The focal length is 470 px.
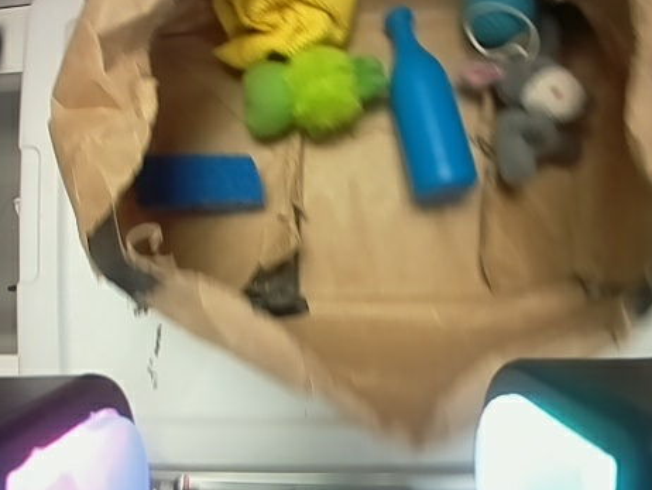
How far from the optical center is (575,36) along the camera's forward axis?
249mm

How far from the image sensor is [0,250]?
340 millimetres

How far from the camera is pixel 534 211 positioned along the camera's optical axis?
0.262 meters

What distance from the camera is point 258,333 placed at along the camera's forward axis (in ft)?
0.461

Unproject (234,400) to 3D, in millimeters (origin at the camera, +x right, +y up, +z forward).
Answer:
(-52, -89, 263)

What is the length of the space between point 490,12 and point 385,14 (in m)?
0.057

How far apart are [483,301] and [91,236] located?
20.1 cm

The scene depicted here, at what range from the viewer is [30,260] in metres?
0.266

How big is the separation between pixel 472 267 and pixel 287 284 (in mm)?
102

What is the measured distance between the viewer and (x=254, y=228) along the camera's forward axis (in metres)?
0.256

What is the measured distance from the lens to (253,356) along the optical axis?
142mm

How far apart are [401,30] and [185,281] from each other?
0.195m

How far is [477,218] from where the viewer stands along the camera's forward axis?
262 millimetres

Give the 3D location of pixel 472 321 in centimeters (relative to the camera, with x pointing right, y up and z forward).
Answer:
(7.8, -4.0, 25.1)

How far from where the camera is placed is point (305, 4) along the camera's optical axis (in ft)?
0.779

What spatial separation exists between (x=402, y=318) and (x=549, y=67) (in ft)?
0.489

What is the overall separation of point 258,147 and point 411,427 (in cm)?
17.7

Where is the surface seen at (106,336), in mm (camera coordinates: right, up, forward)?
(-129, -54, 265)
